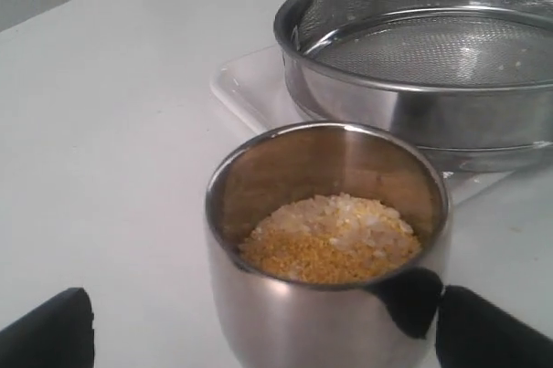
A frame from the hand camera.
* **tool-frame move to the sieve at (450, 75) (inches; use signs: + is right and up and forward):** (4.9, 1.7, 8.1)
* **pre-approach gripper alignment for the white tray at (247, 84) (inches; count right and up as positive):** (-0.4, 1.4)
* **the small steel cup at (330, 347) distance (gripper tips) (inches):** 0.7
